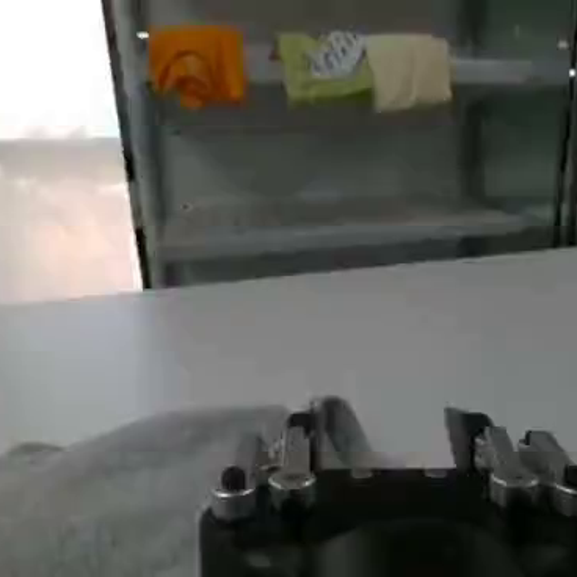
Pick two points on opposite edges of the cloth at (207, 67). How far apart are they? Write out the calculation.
Actual size ≈ 18.0 cm
Edges: (149, 67), (243, 67)
Size in pixels = 243 - 149 = 94 px
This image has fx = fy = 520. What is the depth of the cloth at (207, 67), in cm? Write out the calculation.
Depth = focal length × actual size / size in pixels = 520 × 18.0 / 94 = 99.6 cm
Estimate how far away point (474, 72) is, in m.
1.192
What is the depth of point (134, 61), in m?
1.022
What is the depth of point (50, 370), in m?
0.408
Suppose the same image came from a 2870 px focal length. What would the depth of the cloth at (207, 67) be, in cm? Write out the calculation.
Depth = focal length × actual size / size in pixels = 2870 × 18.0 / 94 = 549.6 cm
